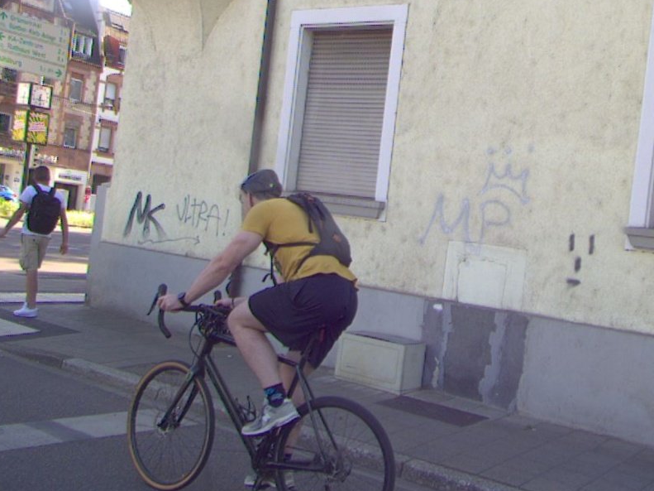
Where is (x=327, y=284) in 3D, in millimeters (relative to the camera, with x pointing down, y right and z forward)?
(187, 14, 4139)

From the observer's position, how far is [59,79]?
1164 cm

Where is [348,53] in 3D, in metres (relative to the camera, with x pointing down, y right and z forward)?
(-1.96, 0.25, 8.74)

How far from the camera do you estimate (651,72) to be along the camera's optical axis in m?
6.50

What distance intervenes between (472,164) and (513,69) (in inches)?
36.1

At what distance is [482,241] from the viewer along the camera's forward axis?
24.4 feet

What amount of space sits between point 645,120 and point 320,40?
151 inches

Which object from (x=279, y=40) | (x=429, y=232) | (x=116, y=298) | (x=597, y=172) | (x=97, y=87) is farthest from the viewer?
(x=97, y=87)

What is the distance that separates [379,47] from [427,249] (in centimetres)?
218

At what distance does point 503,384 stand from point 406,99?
2833mm

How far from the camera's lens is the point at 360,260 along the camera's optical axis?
4.36 m

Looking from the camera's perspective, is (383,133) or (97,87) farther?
(97,87)

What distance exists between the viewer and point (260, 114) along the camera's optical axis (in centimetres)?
909

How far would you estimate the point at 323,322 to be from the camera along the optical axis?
13.6 feet

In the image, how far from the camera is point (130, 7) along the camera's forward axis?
10.6 metres

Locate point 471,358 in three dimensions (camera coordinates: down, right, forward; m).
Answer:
(1.00, 1.33, 7.33)

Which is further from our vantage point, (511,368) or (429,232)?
(429,232)

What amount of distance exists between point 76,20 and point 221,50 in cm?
6459

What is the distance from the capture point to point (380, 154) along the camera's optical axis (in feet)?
27.3

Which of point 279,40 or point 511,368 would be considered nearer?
point 511,368

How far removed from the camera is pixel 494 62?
744cm

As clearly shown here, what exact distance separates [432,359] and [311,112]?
3044 mm

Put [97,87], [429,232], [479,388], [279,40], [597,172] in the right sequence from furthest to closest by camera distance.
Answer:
[97,87]
[279,40]
[429,232]
[479,388]
[597,172]
